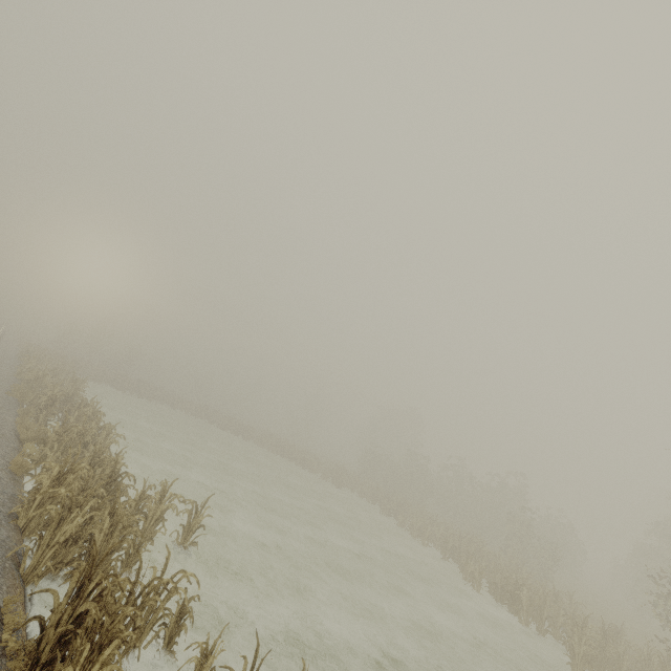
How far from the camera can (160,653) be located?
5.36 m

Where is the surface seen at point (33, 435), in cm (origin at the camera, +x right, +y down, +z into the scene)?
(-999, 331, 1108)

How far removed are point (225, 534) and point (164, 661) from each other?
7.13 m

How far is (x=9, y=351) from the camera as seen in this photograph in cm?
2728

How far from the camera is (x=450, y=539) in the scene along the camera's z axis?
20.2 meters

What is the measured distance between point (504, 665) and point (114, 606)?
12.2 metres

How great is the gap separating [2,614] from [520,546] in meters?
28.7

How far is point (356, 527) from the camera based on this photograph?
2156cm

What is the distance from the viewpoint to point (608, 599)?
28797 millimetres

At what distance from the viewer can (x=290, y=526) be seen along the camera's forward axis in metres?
16.2

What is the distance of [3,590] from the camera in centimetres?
467

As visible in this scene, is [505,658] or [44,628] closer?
[44,628]

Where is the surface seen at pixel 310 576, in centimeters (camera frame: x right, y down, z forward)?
(-84, 816, 1138)

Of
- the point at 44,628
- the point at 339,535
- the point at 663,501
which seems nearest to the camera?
the point at 44,628

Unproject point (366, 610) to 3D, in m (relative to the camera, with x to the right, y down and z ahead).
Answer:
(0.97, 8.59, 10.47)

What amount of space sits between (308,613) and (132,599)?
249 inches

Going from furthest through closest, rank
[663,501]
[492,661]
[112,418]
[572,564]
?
1. [663,501]
2. [572,564]
3. [112,418]
4. [492,661]

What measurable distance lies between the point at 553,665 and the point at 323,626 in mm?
9610

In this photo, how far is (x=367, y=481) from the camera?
3281cm

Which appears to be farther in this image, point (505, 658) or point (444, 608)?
point (444, 608)

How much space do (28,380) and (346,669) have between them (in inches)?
764

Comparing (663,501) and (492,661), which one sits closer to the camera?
(492,661)
